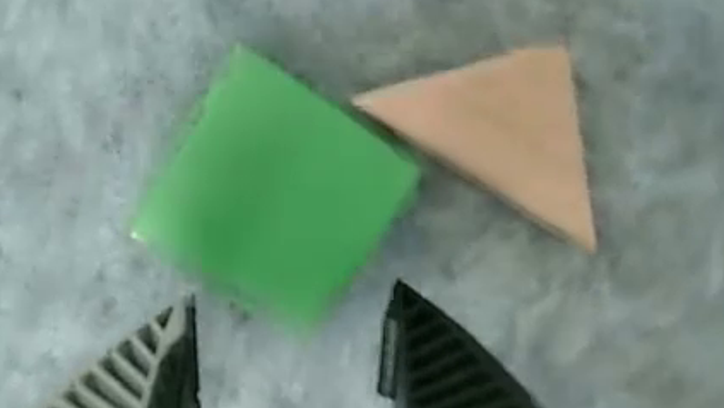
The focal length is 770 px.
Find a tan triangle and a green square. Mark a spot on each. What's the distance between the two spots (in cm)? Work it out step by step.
Tan triangle: at (495, 119), depth ≈ 12.2 cm
Green square: at (278, 192), depth ≈ 12.2 cm
Gap in the image plane ≈ 3.6 cm
Depth gap = 12.2 − 12.2 = 0.0 cm
Total distance = √(gap in the image plane² + depth gap²) = √(3.6² + 0.0²) = 3.6 cm
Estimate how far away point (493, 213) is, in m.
0.135
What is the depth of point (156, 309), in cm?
13.7
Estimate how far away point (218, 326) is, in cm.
13.8
